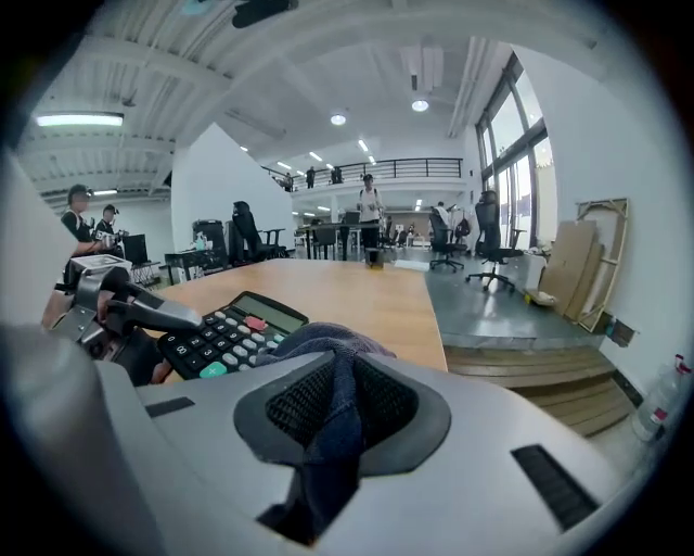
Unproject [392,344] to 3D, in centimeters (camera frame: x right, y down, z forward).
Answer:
(7.1, 11.3, 24.4)

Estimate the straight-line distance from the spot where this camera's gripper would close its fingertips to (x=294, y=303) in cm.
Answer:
32.6

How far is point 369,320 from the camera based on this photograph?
31.9 centimetres

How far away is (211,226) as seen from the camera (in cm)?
251.4

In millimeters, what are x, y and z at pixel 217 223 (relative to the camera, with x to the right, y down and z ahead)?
(-2522, -985, 2611)

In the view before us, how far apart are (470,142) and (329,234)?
18.441 feet

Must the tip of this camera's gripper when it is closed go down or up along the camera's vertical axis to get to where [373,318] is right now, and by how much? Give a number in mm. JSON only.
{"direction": "down", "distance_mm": 39}

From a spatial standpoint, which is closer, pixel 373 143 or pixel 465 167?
pixel 465 167

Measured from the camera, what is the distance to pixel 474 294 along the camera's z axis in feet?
5.072

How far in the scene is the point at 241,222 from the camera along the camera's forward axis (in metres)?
1.898

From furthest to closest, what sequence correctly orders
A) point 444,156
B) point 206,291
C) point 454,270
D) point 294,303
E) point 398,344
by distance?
point 444,156, point 454,270, point 206,291, point 294,303, point 398,344

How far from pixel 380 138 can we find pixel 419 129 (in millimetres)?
1480

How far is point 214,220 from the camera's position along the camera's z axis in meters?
2.545

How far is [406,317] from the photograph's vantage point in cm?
32.7

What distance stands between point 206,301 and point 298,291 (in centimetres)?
28.7

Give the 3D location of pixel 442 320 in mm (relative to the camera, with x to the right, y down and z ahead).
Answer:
(736, 362, 1135)

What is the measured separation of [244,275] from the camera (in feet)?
2.298

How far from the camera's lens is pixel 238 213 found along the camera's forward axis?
1.857m

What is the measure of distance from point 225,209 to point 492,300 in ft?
15.489

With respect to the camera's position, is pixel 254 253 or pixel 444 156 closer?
pixel 254 253

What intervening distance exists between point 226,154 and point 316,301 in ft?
14.430

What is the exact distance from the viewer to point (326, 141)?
555.0 cm

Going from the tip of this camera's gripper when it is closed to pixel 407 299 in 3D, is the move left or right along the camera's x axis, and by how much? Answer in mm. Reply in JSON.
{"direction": "right", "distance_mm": 166}

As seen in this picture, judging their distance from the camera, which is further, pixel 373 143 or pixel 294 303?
pixel 373 143

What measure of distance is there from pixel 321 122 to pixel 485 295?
24.053ft

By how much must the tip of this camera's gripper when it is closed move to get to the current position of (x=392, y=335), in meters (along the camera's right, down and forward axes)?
(0.084, 0.053, 0.163)

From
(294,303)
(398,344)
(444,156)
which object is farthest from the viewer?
(444,156)
